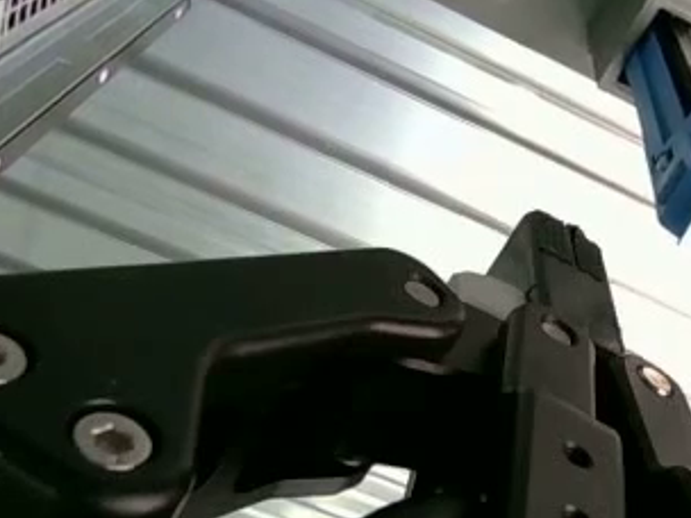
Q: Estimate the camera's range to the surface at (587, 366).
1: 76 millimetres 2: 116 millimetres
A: 2
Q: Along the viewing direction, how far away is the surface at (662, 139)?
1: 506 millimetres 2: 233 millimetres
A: 2
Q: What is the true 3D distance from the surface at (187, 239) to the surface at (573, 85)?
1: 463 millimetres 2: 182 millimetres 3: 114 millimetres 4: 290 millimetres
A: 2
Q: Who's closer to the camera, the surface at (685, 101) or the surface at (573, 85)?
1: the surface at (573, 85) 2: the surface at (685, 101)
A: 2
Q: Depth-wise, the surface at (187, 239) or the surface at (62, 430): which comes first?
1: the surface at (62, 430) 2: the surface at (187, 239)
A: 1
